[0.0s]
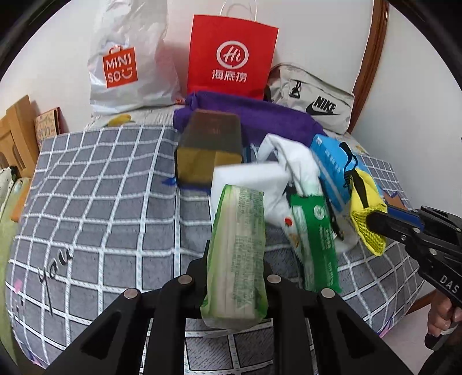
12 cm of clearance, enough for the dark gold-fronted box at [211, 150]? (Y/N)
Y
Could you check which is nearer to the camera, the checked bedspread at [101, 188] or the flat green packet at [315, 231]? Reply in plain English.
I'd say the flat green packet.
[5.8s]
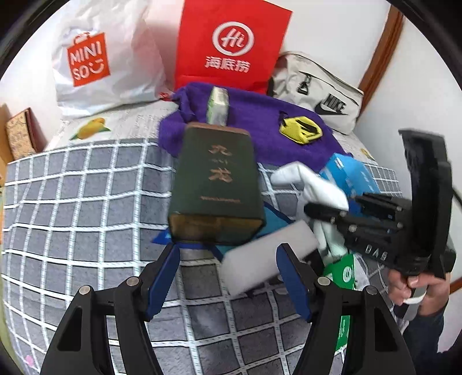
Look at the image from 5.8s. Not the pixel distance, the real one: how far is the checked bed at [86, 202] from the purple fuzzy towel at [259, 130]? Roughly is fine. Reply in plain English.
Just about 31 cm.
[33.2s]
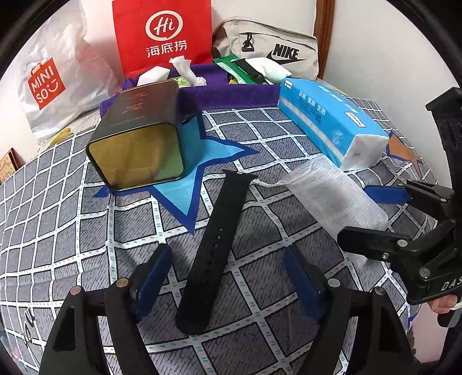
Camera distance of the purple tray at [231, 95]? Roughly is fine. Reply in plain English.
Looks like 22 cm.
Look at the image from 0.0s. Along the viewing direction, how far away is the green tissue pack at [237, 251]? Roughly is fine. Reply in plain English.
Maybe 7 cm.
